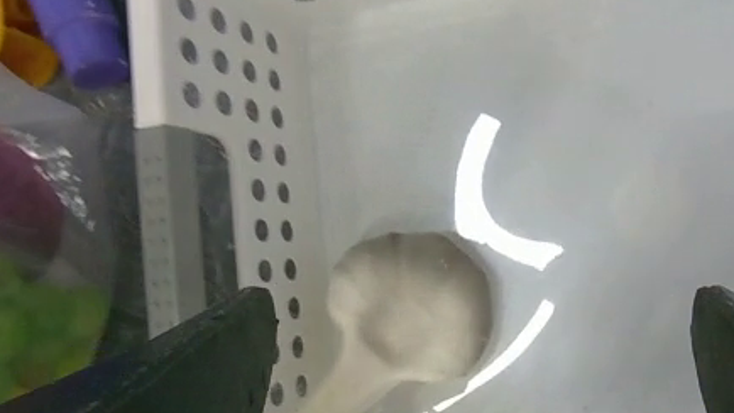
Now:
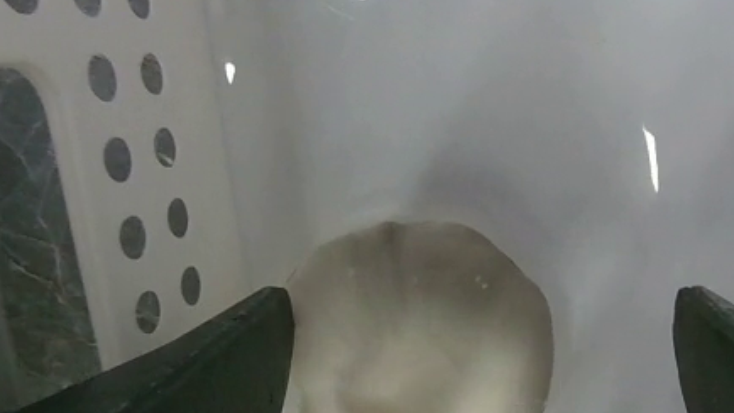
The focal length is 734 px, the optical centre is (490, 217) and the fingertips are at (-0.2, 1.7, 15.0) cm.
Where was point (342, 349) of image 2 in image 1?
[360, 300]
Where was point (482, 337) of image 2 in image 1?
[444, 297]
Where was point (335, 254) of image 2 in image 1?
[360, 248]
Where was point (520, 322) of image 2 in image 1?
[466, 289]
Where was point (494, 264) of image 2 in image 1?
[452, 254]
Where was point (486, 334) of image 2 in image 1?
[446, 295]
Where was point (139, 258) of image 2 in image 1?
[264, 241]
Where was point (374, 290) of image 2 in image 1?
[381, 267]
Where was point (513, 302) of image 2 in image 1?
[462, 276]
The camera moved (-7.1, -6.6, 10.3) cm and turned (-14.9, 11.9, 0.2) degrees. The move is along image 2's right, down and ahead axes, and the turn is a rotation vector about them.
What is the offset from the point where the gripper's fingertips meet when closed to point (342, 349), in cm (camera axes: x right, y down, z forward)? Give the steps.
In image 1: (360, 300)
Lens distortion: small
With the camera's turn undone = (360, 300) rotated by (14.9, -11.9, -0.2) degrees = (192, 107)
Disparity in y = 107 - 349 = -242 px
Pixels from centre = 107 - 217 = -110 px
Depth = (focal length * move down - pixels from centre * move ahead) / disparity = (734 * (-6.6) - (-110) * 10.3) / (-242) = (-4844.4 - (-1133)) / (-242) = -3711.4 / (-242) = 15.3 cm
Right of the camera = (x - centre x) * depth / focal length = (342 - 490) * 15.3 / 734 = -3.1 cm
Down from the camera = (y - centre y) * depth / focal length = (349 - 217) * 15.3 / 734 = 2.8 cm
From the fingertips = (right, down, depth) - fingertips = (-3.1, 2.8, 15.3) - (-0.2, 1.7, 15.0) = (-2.9, 1.1, 0.3) cm
Between the fingers? maybe
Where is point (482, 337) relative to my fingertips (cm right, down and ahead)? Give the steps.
In image 1: (444, 297)
Lens distortion: small
With the camera's turn undone = (444, 297) rotated by (14.9, -11.9, -0.2) degrees = (285, 104)
Disparity in y = 104 - 337 = -233 px
Pixels from centre = 104 - 217 = -113 px
Depth = (focal length * move down - pixels from centre * move ahead) / disparity = (734 * (-6.6) - (-113) * 10.3) / (-233) = (-4844.4 - (-1163.9)) / (-233) = -3680.5 / (-233) = 15.8 cm
Right of the camera = (x - centre x) * depth / focal length = (482 - 490) * 15.8 / 734 = -0.2 cm
Down from the camera = (y - centre y) * depth / focal length = (337 - 217) * 15.8 / 734 = 2.6 cm
From the fingertips = (right, down, depth) - fingertips = (-0.2, 2.6, 15.8) - (-0.2, 1.7, 15.0) = (0.0, 0.9, 0.8) cm
Between the fingers? maybe
